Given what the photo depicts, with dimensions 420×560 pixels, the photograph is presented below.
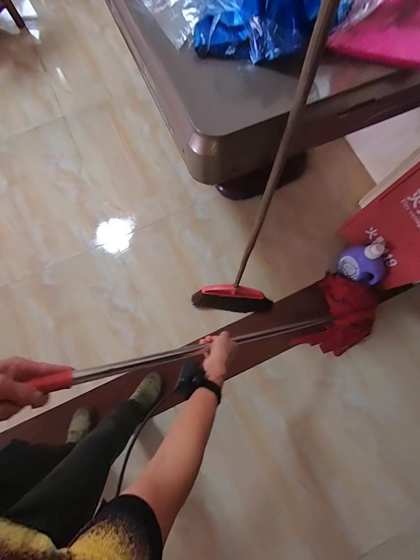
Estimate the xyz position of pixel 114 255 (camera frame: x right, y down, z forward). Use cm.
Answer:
(-46.8, -12.3, 125.0)

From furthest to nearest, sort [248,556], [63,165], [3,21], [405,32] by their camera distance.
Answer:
1. [3,21]
2. [63,165]
3. [248,556]
4. [405,32]

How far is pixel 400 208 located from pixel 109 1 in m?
1.142

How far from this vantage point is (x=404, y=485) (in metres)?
1.017

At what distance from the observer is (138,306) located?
1187mm

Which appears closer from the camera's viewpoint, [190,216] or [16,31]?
[190,216]

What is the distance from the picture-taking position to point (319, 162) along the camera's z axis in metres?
1.349

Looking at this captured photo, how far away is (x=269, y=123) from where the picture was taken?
48.9cm

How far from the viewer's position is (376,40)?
52.0cm

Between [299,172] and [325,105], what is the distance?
944mm

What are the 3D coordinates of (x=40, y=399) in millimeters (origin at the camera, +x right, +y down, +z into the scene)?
(-235, 165, 352)

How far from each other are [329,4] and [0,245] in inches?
59.67

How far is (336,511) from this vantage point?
103.6cm

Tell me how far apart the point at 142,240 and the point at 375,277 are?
1.080m

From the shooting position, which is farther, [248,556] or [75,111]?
[75,111]

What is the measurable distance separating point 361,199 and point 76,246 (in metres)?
1.453

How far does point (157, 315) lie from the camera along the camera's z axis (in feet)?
3.907

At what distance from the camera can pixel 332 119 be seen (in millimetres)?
572

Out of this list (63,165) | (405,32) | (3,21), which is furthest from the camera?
(3,21)

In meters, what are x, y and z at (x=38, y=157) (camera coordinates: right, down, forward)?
(-0.893, -0.639, 1.320)

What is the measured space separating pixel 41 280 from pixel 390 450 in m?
1.745

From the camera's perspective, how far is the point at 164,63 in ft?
2.020

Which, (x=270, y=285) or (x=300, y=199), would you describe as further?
(x=300, y=199)
